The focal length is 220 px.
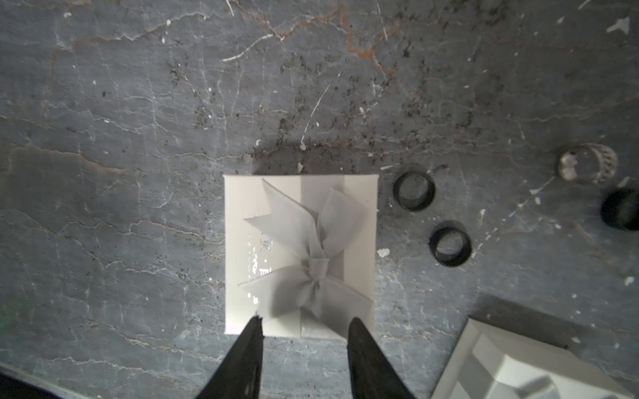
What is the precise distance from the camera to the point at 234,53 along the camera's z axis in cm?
13.2

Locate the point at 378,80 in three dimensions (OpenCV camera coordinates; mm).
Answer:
(41, -65, 130)

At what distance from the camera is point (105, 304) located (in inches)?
6.57

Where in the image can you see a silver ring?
[587, 168]

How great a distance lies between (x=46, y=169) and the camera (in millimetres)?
150

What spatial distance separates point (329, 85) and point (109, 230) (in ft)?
0.572

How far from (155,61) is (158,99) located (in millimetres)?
20

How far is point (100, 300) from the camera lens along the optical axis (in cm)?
16.7

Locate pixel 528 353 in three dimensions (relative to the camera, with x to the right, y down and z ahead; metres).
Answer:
(0.132, 0.086, 0.133)

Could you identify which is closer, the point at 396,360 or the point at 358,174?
the point at 358,174

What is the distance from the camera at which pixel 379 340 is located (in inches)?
6.29

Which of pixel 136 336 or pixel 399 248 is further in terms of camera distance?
pixel 136 336

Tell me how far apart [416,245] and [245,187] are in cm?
11.3

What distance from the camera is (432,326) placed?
15.6cm

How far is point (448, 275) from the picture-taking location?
0.149 m

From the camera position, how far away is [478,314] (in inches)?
6.04

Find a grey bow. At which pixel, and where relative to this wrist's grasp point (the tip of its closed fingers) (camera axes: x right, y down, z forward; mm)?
[299, 255], offset (-5, -27, 6)

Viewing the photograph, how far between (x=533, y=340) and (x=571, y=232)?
71mm
